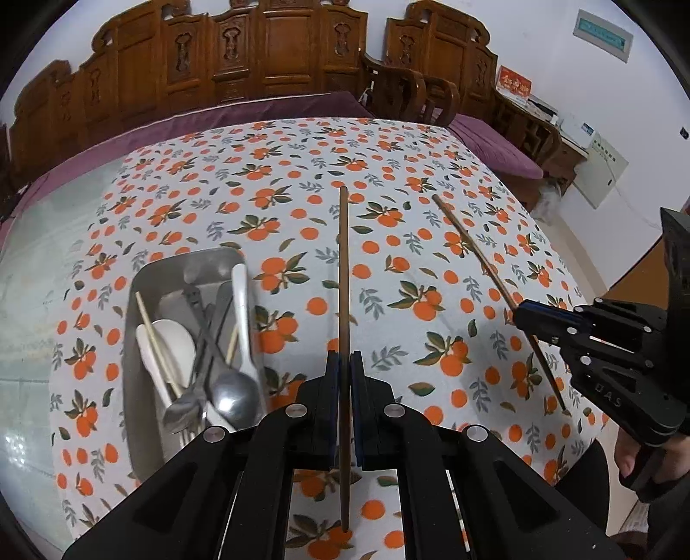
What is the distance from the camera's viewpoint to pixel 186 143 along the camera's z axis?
0.433m

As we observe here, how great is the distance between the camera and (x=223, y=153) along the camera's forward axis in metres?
0.413

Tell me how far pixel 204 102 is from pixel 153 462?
126.6cm

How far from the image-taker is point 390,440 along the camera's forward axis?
0.071 meters

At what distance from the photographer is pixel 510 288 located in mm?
323

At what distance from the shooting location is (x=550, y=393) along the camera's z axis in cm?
24.4

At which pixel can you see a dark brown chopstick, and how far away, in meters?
[344, 267], 0.152 meters

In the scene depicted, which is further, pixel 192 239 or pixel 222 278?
pixel 192 239

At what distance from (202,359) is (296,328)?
0.096 metres

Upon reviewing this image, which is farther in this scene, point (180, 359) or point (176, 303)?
point (176, 303)

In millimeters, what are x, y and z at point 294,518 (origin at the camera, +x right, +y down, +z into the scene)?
(-42, 189, 160)

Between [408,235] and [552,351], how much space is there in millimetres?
265

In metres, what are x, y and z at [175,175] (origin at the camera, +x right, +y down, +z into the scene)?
(-0.300, -0.208, 0.368)

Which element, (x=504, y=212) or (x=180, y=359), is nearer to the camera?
(x=180, y=359)

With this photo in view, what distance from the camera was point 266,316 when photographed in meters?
0.258

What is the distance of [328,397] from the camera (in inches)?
3.43

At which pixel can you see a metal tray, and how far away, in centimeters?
(149, 276), 21.4 centimeters

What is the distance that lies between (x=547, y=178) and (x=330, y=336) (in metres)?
1.685

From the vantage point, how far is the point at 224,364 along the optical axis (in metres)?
0.219

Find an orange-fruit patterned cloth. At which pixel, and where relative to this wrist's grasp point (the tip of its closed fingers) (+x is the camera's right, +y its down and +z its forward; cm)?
[388, 241], offset (5.7, -10.0, 20.3)
